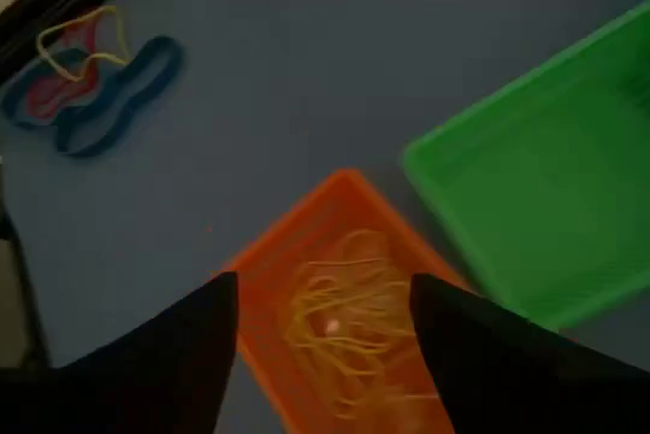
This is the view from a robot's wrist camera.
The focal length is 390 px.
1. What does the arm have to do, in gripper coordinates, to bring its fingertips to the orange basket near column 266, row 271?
left 0.028 m, down 0.068 m, forward 0.137 m
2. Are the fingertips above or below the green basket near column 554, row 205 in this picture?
below
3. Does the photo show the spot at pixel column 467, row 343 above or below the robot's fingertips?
below
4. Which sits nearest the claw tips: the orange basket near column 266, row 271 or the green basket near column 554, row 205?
the orange basket
